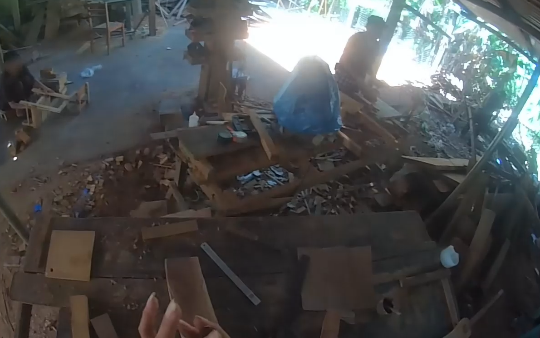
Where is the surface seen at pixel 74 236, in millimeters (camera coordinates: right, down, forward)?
(-756, 253, 871)

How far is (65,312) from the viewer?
65.2 centimetres

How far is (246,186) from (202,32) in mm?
1585

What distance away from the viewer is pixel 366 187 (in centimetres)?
263.1

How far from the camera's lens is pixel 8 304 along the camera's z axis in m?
1.007

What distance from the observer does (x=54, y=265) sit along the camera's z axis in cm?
76.1

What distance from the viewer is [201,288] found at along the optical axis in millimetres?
863

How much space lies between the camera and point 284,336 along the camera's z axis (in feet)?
2.865

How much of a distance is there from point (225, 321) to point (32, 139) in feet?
8.505

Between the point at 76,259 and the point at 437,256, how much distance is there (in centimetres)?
177.9

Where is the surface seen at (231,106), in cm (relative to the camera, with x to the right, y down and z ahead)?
(-37.4, -62.8, 274.3)

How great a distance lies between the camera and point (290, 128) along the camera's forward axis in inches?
57.80

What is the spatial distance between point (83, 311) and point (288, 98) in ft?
4.308

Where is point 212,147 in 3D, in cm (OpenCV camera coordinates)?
(-27.4, -10.4, 132.8)

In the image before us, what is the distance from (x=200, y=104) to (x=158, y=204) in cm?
137.9

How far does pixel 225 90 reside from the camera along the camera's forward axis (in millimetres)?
2711

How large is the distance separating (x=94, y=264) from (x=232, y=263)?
0.531 m

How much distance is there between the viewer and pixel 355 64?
2.316 meters
